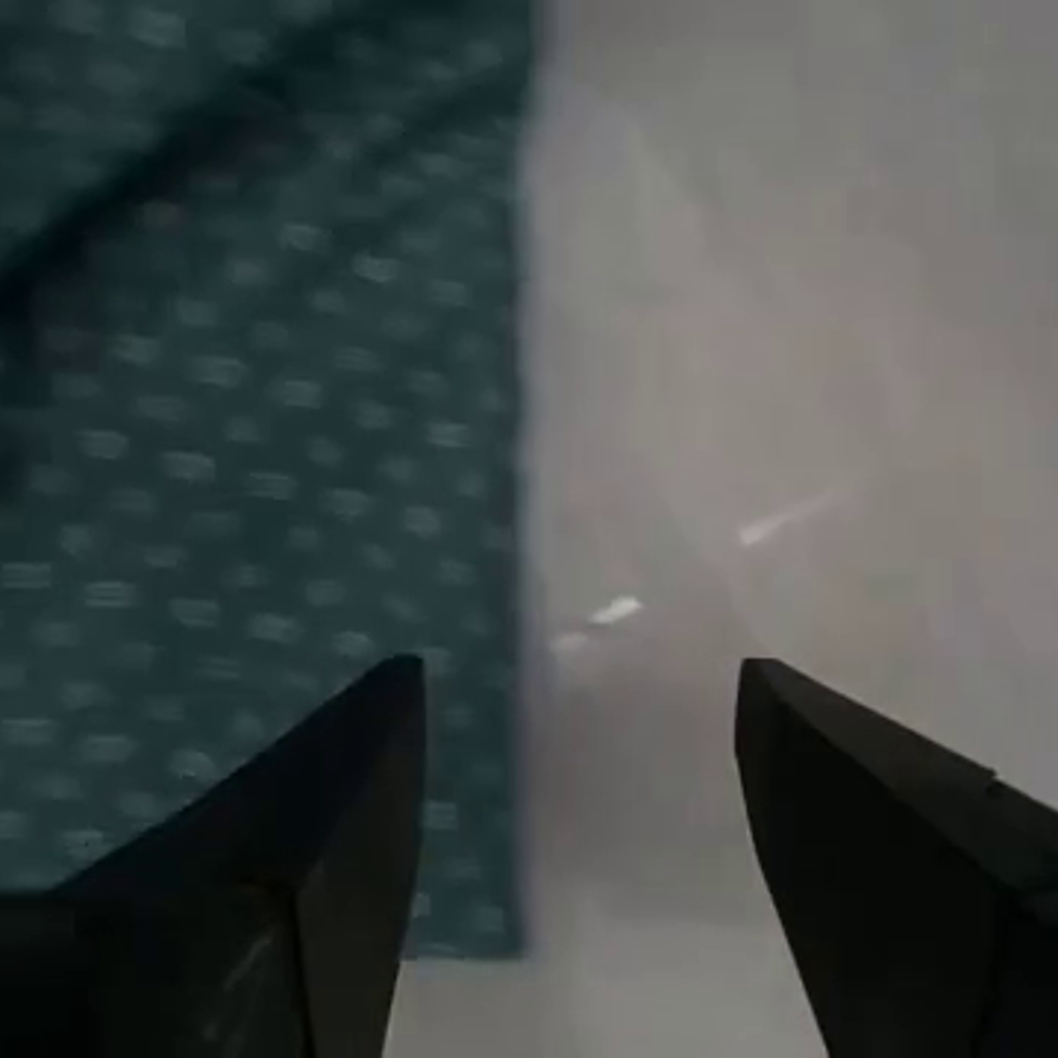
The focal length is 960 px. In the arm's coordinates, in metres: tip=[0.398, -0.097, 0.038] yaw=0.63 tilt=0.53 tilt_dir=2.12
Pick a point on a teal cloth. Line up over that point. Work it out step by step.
Teal cloth: at (136, 216)
Going straight down, the gripper lands at: (576, 704)
Error right in the image ≈ -0.069 m
Error up in the image ≈ 0.075 m
Image right, in the arm's axes = (cos(yaw), sin(yaw)) = (cos(0.63), sin(0.63)) = (0.808, 0.589)
Image up, in the arm's axes = (-sin(yaw), cos(yaw)) = (-0.589, 0.808)
Move = error right × image right + error up × image up = -0.069 × (0.808, 0.589) + 0.075 × (-0.589, 0.808) = (-0.100, 0.020) m
New position = tip + move = (0.398, -0.097) + (-0.100, 0.020) = (0.298, -0.077) m
Distance to move = √((-0.100)² + 0.020²) = 0.102 m
Lined up before moving (within 0.02 m)? 0.102 ≥ 0.02, so no
